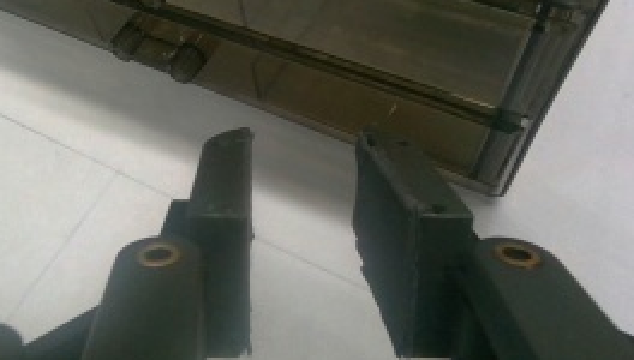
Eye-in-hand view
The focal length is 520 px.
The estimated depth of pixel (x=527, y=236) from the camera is 15.5 cm.
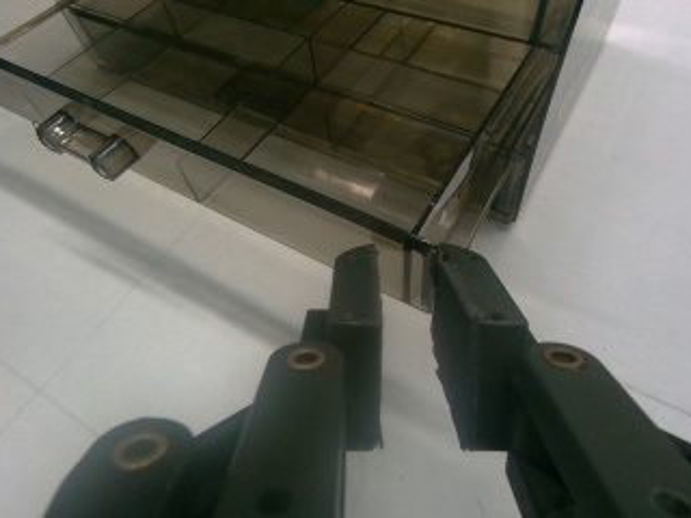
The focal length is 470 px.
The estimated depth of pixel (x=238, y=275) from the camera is 17.7 cm.
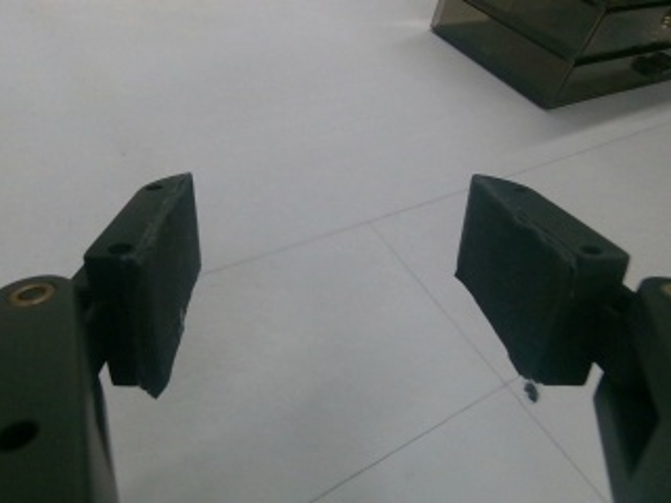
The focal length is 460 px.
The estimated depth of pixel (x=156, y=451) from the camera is 13.5 cm.
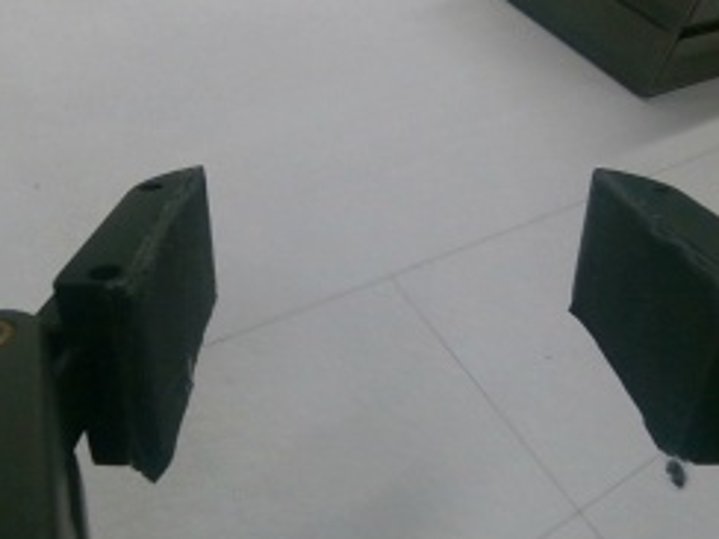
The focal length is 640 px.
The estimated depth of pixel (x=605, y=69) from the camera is 33.4 cm.
